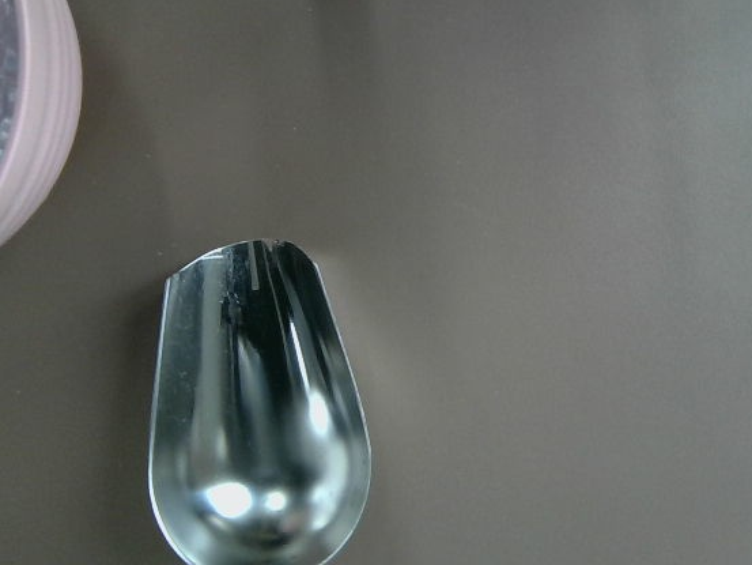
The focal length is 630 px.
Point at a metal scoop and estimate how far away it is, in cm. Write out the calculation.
Position in the image: (261, 455)
Opposite edges: (154, 402), (359, 402)
Apparent span = 359 - 154 = 205 px
Physical span: about 9.1 cm
Depth = focal length * physical span / apparent span = 630 * 9.1 / 205 = 28.0 cm
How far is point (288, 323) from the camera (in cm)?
29.2
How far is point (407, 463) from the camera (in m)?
0.31
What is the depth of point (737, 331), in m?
0.30
